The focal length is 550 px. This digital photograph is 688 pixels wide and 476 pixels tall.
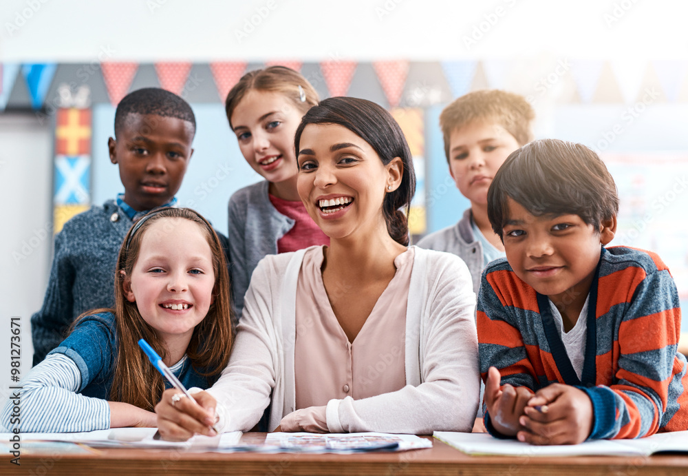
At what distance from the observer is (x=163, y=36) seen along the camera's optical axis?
3449 millimetres

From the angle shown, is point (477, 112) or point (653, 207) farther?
point (653, 207)

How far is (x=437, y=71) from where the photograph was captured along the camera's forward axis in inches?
136

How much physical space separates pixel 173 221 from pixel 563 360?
2.95 feet

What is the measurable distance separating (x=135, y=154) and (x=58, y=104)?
224cm

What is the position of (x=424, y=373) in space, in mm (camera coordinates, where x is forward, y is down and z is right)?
(1147, 280, 168)

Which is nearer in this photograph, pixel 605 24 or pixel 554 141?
pixel 554 141

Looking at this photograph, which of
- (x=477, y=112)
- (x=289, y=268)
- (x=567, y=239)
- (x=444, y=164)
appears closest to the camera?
(x=567, y=239)

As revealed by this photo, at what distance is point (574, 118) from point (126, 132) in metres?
2.86

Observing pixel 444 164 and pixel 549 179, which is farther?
pixel 444 164

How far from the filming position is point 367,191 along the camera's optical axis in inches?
50.2

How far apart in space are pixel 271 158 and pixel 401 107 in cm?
192

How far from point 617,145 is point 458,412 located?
307cm

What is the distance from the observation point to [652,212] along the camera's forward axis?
3.52m

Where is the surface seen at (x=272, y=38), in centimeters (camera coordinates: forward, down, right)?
(352, -127, -45)

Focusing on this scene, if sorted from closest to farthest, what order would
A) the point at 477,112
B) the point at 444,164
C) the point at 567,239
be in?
the point at 567,239 → the point at 477,112 → the point at 444,164

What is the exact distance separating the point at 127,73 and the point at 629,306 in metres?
3.31

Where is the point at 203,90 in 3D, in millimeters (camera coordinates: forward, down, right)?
(3488, -928, -882)

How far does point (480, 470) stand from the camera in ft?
2.42

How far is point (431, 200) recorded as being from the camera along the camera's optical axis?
3.40 m

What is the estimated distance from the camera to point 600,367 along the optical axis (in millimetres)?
992

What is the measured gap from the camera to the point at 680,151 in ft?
11.6

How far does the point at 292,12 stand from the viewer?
3.48 metres
